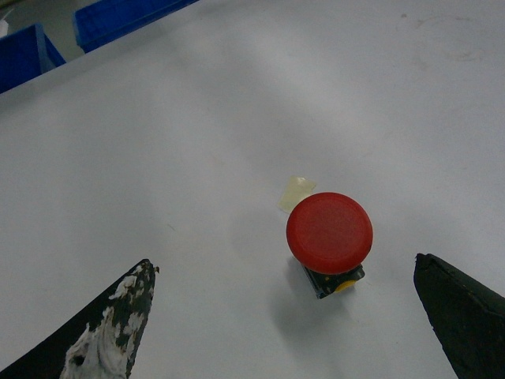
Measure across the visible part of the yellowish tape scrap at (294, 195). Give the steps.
Real size ≈ 3.1 cm
Endpoints: (285, 213), (305, 178)
Size in pixels = sqrt((305 - 285)^2 + (213 - 178)^2) = 40 px
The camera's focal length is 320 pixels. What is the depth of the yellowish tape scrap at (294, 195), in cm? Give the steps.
Distance = focal length * real size / size in pixels = 320 * 3.1 / 40 = 24.8 cm
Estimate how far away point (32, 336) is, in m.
0.21
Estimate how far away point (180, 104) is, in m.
0.29
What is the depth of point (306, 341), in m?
0.18
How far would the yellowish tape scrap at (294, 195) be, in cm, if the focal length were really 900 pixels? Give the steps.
Distance = focal length * real size / size in pixels = 900 * 3.1 / 40 = 69.8 cm
